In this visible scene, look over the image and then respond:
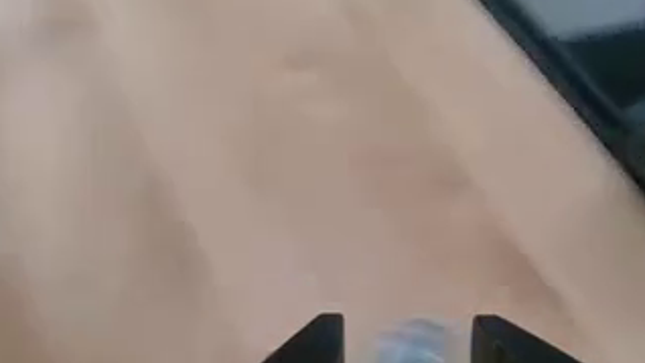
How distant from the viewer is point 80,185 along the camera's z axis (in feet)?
0.632

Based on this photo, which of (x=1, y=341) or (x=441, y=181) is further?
(x=441, y=181)

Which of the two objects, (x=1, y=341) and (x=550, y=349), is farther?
(x=1, y=341)

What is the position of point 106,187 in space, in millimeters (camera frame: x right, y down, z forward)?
(-62, 2, 193)

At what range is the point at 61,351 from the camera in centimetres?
16.2

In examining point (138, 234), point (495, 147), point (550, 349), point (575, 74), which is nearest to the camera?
point (550, 349)

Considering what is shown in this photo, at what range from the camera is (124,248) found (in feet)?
0.598

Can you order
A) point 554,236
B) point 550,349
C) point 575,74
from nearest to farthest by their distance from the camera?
1. point 550,349
2. point 554,236
3. point 575,74

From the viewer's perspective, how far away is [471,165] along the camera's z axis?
222 mm

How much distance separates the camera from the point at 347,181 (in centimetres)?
20.9

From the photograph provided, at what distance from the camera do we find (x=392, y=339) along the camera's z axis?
17.7 centimetres

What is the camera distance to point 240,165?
20.6 cm

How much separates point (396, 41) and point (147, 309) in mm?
141

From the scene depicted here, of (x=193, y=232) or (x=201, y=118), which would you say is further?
(x=201, y=118)

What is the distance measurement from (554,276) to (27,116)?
169mm

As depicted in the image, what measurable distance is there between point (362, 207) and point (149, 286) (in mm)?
68

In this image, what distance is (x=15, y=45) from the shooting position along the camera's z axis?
221 millimetres

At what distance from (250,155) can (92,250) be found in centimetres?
5.6

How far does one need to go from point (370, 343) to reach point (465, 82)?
115 millimetres

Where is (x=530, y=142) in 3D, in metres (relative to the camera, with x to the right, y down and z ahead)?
(0.075, -0.014, 0.234)

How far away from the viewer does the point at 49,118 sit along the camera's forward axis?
0.674ft

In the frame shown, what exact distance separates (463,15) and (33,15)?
16.1 cm

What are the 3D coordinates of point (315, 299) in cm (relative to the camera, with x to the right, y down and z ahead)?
(-0.2, 3.3, 18.2)
